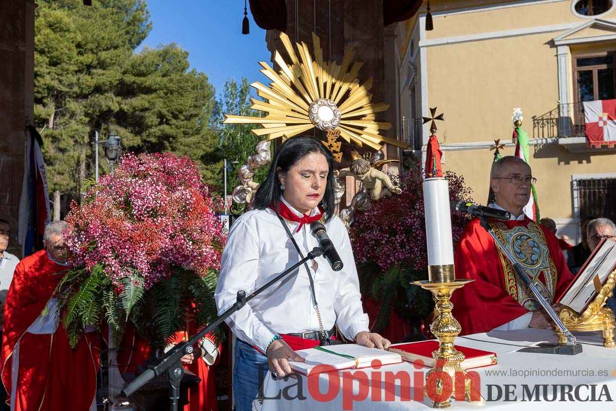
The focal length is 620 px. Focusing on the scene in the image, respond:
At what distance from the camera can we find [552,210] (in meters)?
16.7

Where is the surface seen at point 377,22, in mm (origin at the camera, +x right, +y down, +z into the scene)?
(702, -1846, 6250)

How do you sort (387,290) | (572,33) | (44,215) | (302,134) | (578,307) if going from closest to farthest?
1. (578,307)
2. (387,290)
3. (302,134)
4. (44,215)
5. (572,33)

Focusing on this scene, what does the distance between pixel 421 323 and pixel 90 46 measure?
25973 mm

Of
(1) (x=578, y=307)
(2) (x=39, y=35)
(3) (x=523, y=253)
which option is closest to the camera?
(1) (x=578, y=307)

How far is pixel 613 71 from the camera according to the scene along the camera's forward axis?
16904mm

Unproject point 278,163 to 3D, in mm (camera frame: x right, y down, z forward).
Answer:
(-123, -172, 2553)

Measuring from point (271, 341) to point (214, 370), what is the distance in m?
2.53

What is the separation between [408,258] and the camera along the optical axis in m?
4.07

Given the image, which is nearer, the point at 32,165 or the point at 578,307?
the point at 578,307

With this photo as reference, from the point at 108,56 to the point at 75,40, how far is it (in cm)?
151

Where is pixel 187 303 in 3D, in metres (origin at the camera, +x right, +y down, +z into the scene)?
(-0.74, 0.61, 3.82)

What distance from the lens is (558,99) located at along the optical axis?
55.2 feet

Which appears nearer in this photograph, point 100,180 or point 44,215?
point 100,180

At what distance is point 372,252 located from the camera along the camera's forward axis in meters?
4.20

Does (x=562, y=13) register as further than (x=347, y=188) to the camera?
Yes

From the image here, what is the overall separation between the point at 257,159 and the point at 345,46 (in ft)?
5.95

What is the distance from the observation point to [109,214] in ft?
11.9

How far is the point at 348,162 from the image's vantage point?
18.9 ft

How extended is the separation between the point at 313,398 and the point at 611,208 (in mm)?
16395

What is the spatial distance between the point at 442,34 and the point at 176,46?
17.2m

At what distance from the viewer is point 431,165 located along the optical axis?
186 inches

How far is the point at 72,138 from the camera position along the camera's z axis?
87.2ft
